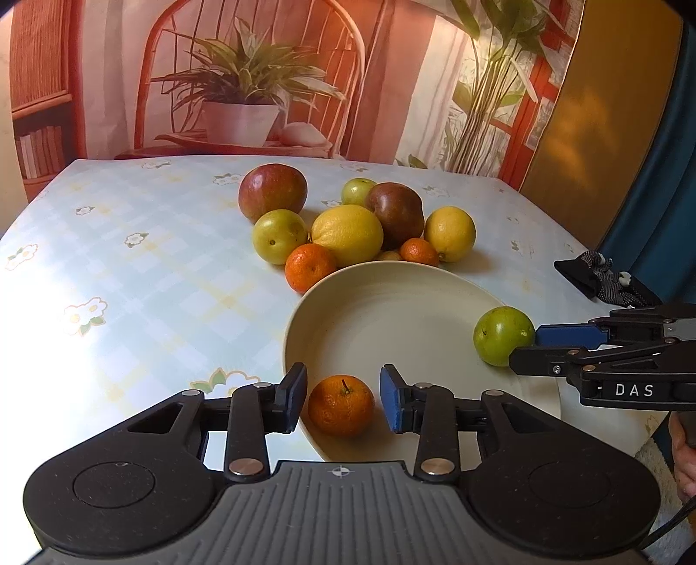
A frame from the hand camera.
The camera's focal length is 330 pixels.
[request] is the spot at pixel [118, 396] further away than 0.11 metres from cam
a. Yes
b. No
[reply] a
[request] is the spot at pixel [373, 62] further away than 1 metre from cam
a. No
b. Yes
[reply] a
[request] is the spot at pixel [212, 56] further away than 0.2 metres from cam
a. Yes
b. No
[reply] a
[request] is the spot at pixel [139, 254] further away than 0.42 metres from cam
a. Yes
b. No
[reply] b
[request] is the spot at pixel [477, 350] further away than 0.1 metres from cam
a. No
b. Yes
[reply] b
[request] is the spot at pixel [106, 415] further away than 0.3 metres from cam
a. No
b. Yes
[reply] a
